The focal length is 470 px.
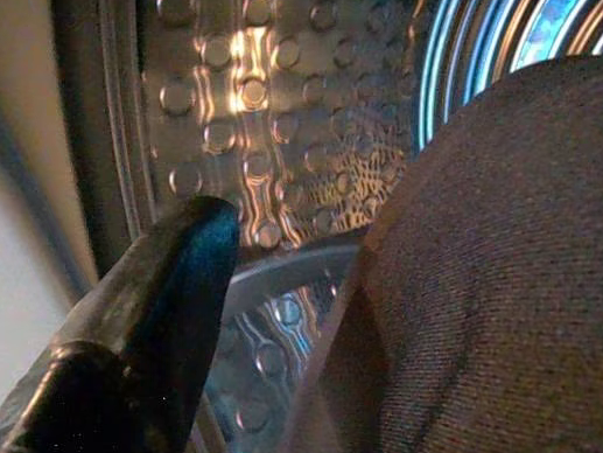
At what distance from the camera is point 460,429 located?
0.066 m

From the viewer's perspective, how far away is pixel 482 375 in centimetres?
6.6

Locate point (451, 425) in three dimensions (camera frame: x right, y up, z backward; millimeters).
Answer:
(22, -29, -68)

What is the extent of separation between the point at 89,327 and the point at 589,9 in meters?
0.573

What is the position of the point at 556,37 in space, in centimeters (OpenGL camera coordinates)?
(27.4, 20.2, -48.5)

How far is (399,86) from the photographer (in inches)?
18.95

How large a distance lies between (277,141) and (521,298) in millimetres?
345

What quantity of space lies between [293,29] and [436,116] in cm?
21.5

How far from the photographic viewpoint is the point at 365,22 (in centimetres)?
42.8

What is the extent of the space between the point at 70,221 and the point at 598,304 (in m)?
0.213

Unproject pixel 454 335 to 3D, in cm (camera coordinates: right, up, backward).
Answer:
(2.4, -1.7, -7.4)

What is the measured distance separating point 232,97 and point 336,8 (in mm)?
129

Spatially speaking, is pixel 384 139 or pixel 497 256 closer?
pixel 497 256

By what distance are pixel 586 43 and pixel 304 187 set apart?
34.6 cm

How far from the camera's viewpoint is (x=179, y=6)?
0.980ft

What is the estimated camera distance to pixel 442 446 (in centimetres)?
6.7

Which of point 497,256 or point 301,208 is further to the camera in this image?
point 301,208

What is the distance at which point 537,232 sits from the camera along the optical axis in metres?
0.066

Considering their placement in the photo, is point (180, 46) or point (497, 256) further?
point (180, 46)

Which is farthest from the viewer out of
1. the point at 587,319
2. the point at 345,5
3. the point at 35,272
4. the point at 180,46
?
the point at 345,5

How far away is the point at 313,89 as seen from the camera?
40.7 cm

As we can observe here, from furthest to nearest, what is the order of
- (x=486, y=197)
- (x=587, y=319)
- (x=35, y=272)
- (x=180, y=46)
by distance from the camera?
1. (x=180, y=46)
2. (x=35, y=272)
3. (x=486, y=197)
4. (x=587, y=319)

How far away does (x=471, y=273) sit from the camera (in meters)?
0.075
